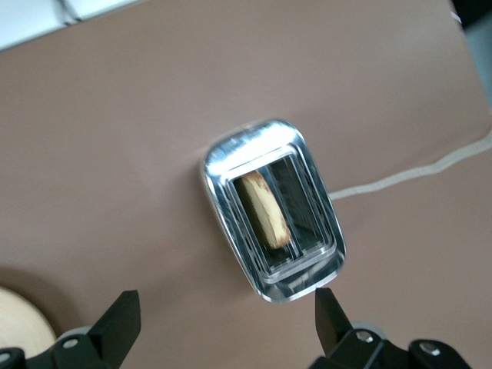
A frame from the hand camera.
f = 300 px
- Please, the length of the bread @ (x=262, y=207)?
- about 10.8 centimetres
